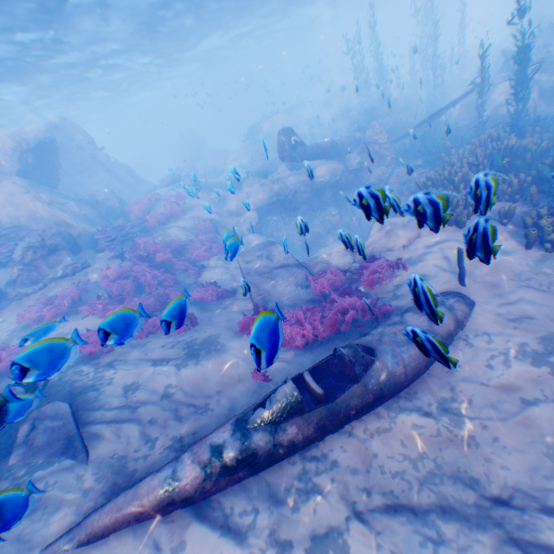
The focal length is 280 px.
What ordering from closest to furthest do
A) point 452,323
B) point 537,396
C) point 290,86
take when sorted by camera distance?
point 537,396 < point 452,323 < point 290,86

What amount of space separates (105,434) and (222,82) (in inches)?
2439

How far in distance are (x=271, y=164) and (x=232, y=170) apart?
61.4 feet

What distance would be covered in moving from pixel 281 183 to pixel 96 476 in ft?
55.3

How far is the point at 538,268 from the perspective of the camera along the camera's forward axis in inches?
259

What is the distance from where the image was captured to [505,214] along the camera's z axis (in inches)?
301

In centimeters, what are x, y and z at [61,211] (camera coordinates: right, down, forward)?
(-1112, -337, 1427)

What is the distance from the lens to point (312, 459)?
14.8 feet

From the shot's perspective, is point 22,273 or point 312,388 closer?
point 312,388

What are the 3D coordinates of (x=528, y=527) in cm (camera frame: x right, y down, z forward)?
(313, 312, 345)

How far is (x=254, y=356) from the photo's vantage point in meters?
2.12

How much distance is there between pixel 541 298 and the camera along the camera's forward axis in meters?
6.02

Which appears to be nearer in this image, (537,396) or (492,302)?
(537,396)

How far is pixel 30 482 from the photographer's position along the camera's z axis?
2834mm

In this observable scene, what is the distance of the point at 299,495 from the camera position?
4086 millimetres

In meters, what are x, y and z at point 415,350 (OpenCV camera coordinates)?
(2.73, 1.44, 5.44)

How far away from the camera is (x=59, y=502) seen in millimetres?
4043

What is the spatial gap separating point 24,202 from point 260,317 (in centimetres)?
1760

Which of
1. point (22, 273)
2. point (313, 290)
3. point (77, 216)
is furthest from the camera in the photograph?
point (77, 216)

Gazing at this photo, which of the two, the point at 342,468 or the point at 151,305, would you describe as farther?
the point at 151,305

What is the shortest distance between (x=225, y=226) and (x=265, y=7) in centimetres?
2577

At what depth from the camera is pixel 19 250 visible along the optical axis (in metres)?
11.5

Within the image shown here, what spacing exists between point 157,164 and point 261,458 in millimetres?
59608
